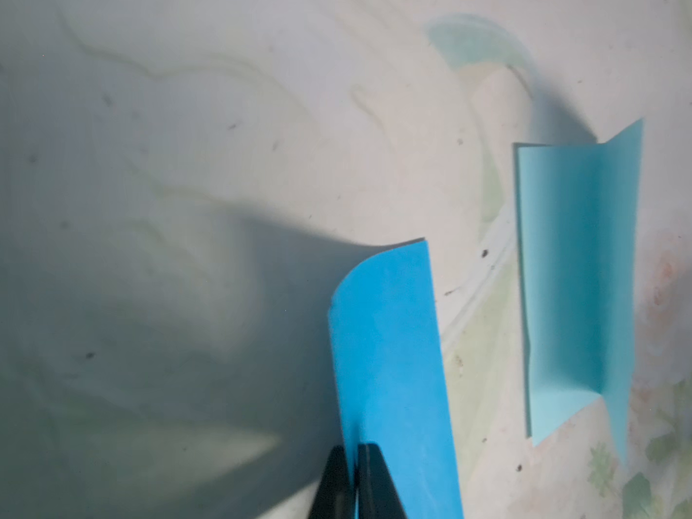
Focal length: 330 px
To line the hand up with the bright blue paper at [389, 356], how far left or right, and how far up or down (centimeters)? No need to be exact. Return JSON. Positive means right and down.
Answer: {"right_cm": 1, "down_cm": -2}
